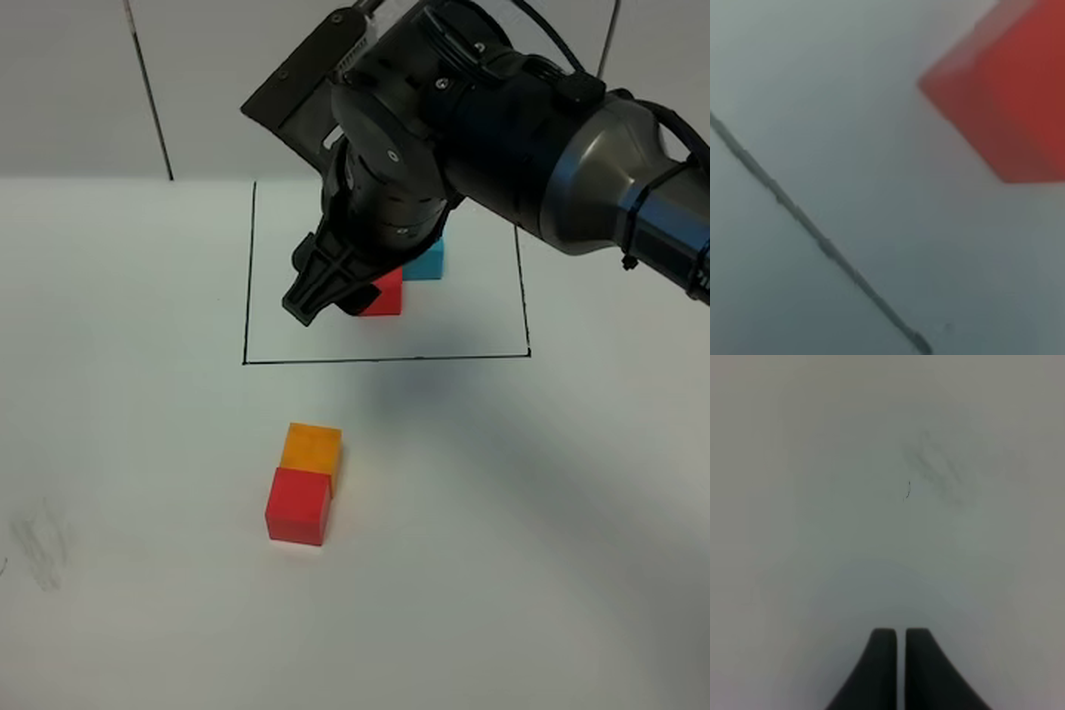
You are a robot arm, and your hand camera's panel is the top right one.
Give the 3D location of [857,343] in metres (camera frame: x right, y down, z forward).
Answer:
(-0.008, 0.044, 0.297)

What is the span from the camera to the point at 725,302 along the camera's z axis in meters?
0.287

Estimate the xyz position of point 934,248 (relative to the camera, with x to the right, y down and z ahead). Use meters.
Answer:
(0.013, 0.020, 0.305)

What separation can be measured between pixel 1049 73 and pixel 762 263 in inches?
3.47

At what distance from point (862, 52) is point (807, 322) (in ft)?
0.243

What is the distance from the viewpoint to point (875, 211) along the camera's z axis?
30.0 cm

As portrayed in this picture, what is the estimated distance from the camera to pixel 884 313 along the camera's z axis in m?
0.300

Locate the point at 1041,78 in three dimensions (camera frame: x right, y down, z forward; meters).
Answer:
(0.037, -0.024, 0.269)

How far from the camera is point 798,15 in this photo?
296 mm

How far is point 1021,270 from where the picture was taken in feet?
1.022

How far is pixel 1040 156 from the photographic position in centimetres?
27.4

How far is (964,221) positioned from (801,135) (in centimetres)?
5.1

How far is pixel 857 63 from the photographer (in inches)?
11.83

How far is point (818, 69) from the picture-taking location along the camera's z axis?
29.7 cm

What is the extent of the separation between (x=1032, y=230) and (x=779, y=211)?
0.072 m

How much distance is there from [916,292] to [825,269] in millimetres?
26

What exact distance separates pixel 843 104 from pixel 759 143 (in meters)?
0.026

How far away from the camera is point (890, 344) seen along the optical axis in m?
0.300
